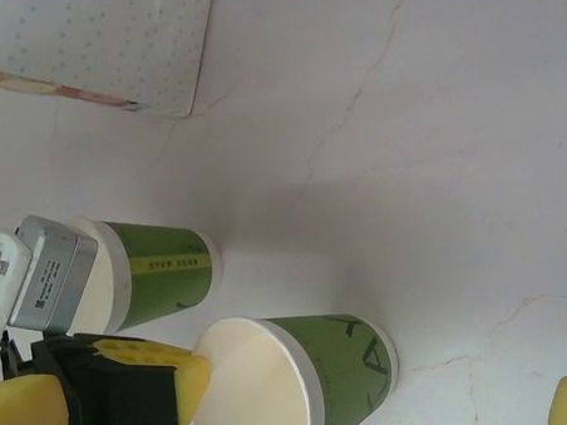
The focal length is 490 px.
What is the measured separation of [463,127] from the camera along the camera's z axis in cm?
28.5

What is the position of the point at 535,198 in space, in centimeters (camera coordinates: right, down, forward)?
(13.6, -0.7, 26.0)

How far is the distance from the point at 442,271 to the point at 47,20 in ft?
0.964

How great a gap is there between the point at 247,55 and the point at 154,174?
0.482 ft

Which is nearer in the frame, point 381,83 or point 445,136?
point 445,136

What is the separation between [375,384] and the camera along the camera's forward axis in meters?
0.278

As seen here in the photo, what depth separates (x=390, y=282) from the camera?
314mm

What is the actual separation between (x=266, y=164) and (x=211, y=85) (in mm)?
92

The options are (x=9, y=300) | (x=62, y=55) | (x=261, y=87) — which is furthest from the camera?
(x=261, y=87)

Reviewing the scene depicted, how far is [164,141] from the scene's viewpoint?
1.494 ft

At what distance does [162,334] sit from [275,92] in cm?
24.4

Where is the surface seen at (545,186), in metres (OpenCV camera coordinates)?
(0.139, -0.014, 0.257)

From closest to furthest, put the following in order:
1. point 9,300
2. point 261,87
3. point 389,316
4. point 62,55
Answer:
1. point 9,300
2. point 389,316
3. point 62,55
4. point 261,87

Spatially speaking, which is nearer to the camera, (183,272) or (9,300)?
(9,300)

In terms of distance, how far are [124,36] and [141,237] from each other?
0.146 metres

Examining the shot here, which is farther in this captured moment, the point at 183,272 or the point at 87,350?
the point at 183,272

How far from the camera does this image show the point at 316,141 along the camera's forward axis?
0.350 m

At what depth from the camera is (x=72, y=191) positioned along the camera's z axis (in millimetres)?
559

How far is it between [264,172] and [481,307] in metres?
0.186

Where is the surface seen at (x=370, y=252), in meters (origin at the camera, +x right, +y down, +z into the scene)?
(0.058, 0.027, 0.323)

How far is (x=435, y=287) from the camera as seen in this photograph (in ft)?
0.967

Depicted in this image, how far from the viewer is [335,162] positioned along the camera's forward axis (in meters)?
0.340

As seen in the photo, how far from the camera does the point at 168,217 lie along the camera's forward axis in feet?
1.482
